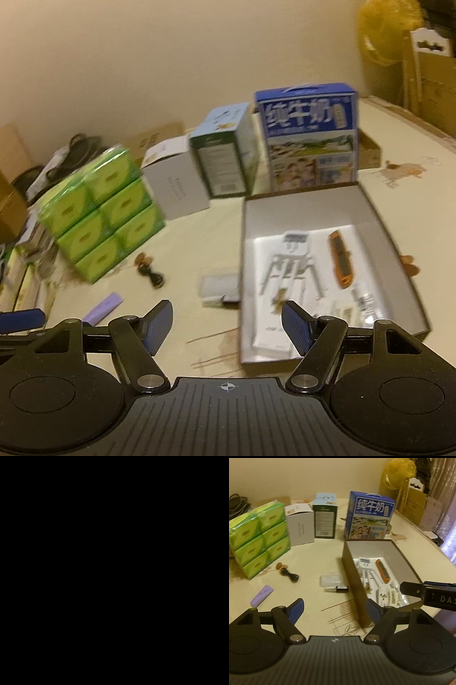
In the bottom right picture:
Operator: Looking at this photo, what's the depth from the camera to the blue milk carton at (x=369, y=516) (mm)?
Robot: 605mm
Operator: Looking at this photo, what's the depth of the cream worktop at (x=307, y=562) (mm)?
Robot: 577mm
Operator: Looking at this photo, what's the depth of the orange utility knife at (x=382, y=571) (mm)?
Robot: 577mm
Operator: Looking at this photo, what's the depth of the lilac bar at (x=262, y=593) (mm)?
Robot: 418mm
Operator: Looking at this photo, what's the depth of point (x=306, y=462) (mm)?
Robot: 835mm
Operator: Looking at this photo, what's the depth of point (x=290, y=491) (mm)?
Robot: 997mm
